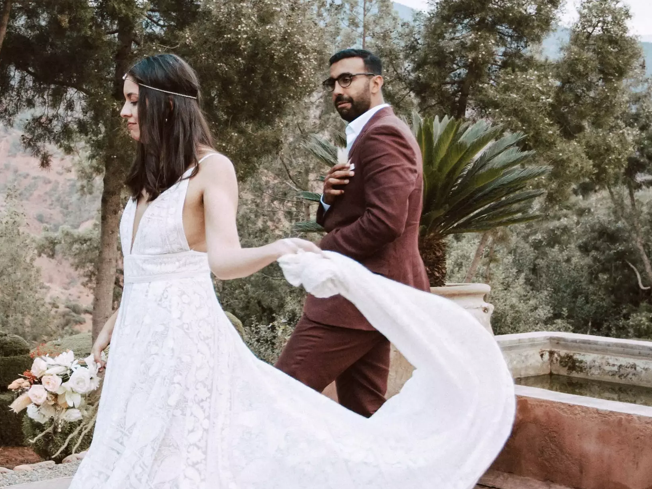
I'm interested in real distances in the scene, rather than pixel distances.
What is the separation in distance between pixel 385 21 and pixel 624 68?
7.30 m

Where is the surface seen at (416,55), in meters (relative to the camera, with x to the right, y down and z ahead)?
(1.77, -3.88, 19.18)

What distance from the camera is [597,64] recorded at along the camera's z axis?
18.7m

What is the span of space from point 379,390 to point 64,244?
2409 cm

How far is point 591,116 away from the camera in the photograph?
61.0 feet

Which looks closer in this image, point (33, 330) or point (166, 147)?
point (166, 147)

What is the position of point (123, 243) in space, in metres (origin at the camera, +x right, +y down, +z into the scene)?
(-0.64, 0.00, 2.82)

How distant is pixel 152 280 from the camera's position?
2.68 meters

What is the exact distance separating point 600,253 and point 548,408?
21.6 m

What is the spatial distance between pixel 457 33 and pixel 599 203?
11034mm

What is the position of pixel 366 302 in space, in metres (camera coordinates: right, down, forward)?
(0.11, 0.18, 2.84)

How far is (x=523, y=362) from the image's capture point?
655 cm

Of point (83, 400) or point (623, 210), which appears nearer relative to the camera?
point (83, 400)

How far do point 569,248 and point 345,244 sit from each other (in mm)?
22798

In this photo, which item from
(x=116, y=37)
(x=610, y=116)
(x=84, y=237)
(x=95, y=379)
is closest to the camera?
(x=95, y=379)

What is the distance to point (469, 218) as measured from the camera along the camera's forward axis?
479 cm

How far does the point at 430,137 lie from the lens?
4.71m

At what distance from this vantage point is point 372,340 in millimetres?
3701

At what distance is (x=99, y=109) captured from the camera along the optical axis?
1354 centimetres

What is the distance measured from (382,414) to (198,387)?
2.06 ft

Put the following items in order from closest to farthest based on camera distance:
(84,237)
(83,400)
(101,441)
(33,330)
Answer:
(101,441) < (83,400) < (33,330) < (84,237)

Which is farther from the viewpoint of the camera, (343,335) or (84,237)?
(84,237)

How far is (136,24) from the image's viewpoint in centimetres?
1351
